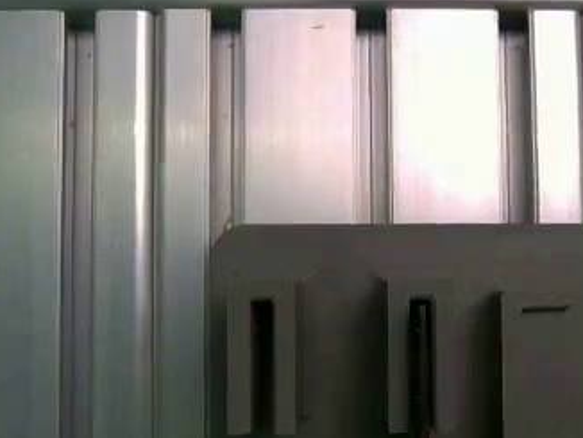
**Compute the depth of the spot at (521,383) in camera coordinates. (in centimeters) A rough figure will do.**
Approx. 17 centimeters.

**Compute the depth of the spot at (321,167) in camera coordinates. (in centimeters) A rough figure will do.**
Approx. 19 centimeters.

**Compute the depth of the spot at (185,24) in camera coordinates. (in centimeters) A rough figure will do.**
Approx. 20 centimeters.

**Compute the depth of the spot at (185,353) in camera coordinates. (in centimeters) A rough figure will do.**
Approx. 19 centimeters.

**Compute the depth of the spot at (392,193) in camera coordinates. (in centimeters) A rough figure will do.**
Approx. 19 centimeters.

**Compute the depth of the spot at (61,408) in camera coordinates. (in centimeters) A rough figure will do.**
Approx. 19 centimeters.

